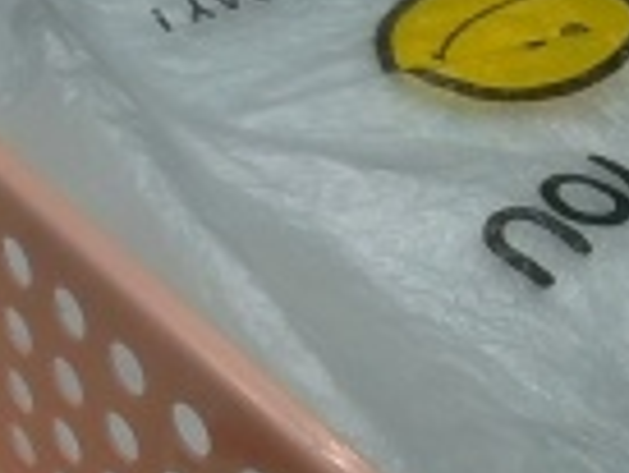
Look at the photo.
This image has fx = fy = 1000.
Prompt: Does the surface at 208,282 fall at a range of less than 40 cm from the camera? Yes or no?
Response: yes

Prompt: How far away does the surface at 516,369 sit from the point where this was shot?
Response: 25.0 cm

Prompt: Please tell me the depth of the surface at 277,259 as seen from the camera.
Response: 26.9 cm

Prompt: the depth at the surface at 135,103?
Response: 31.6 cm

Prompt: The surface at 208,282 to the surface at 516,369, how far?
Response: 8.1 cm

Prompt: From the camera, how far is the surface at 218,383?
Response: 13.3 cm

